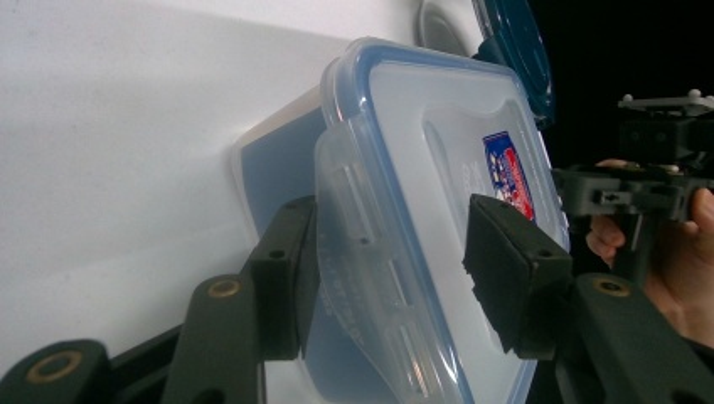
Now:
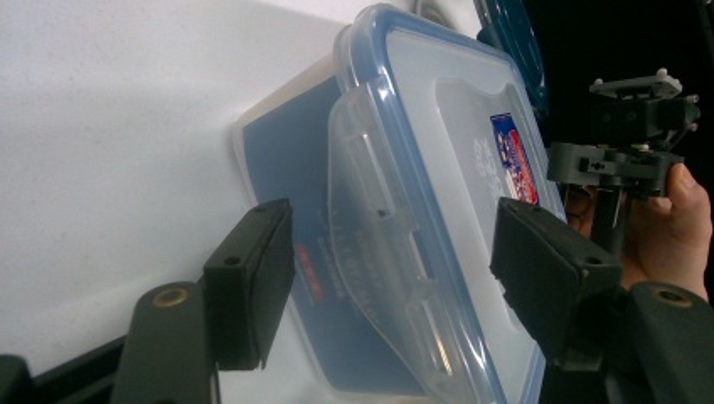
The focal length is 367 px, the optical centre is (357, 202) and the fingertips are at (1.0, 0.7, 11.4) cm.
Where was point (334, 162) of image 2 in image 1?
[320, 191]
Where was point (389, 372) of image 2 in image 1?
[373, 389]
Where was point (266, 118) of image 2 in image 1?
[262, 141]
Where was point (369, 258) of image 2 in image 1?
[353, 281]
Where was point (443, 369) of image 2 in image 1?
[420, 391]
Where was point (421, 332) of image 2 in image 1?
[400, 356]
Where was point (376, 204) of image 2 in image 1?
[357, 232]
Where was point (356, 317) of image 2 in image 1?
[342, 334]
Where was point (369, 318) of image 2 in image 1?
[353, 338]
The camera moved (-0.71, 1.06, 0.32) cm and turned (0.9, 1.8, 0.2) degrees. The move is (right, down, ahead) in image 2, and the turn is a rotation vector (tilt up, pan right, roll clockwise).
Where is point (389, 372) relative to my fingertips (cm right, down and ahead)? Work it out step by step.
Same point in image 1: (373, 389)
Lens distortion: small
With the camera's turn undone = (373, 389) rotated by (-0.9, -1.8, -0.2) degrees = (362, 396)
Disparity in x = 362 - 389 = -27 px
Pixels from centre = 362 - 357 = 5 px
Depth = (focal length · move right - pixels from centre · move ahead) / disparity = (367 · (-0.71) - 5 · 0.32) / (-27) = (-260.57 - 1.6) / (-27) = -262.17 / (-27) = 9.7 cm
Right of the camera = (x - centre x) · depth / focal length = (389 - 357) · 9.7 / 367 = 0.8 cm
Down from the camera = (y - centre y) · depth / focal length = (372 - 202) · 9.7 / 367 = 4.5 cm
Offset = (right, down, depth) - fingertips = (0.8, 4.5, 9.7) - (1.0, 0.7, 11.4) = (-0.2, 3.8, -1.7) cm
Between the fingers? no
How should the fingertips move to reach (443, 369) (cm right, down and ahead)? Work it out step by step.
Same point in image 1: (420, 391)
Lens distortion: small
With the camera's turn undone = (420, 391) rotated by (-0.9, -1.8, -0.2) degrees = (409, 397)
Disparity in x = 409 - 443 = -34 px
Pixels from centre = 409 - 357 = 52 px
Depth = (focal length · move right - pixels from centre · move ahead) / disparity = (367 · (-0.71) - 52 · 0.32) / (-34) = (-260.57 - 16.64) / (-34) = -277.21 / (-34) = 8.2 cm
Right of the camera = (x - centre x) · depth / focal length = (443 - 357) · 8.2 / 367 = 1.9 cm
Down from the camera = (y - centre y) · depth / focal length = (369 - 202) · 8.2 / 367 = 3.7 cm
Offset = (right, down, depth) - fingertips = (1.9, 3.7, 8.2) - (1.0, 0.7, 11.4) = (0.9, 3.0, -3.2) cm
Between the fingers? no
